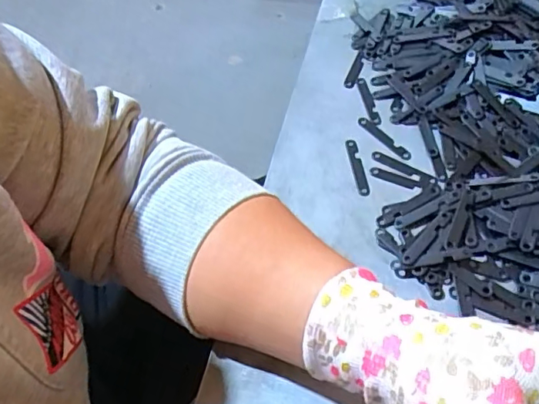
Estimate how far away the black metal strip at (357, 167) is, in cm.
40.6
